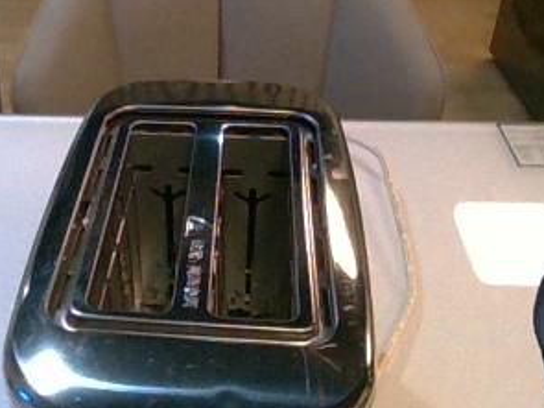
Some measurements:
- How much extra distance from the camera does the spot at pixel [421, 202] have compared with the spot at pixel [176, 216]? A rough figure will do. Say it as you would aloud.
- Nine inches
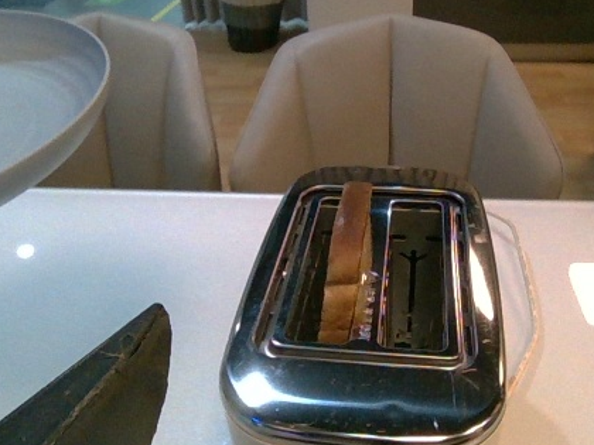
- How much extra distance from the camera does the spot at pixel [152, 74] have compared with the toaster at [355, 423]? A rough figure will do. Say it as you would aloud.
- Twenty-seven inches
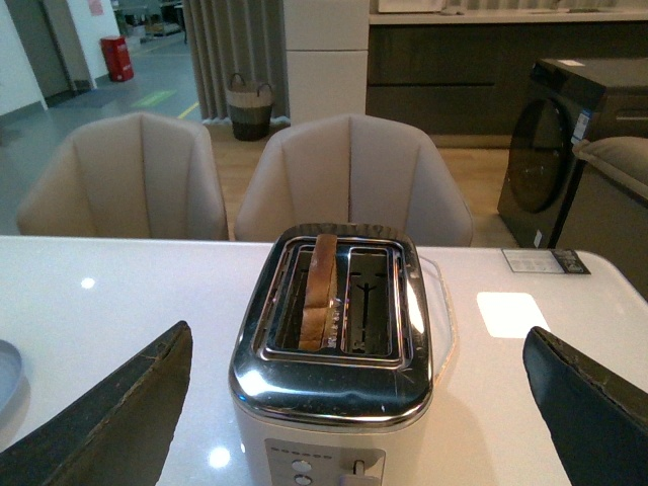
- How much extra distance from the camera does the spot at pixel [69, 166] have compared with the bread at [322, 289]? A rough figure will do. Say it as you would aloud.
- Twenty-four inches
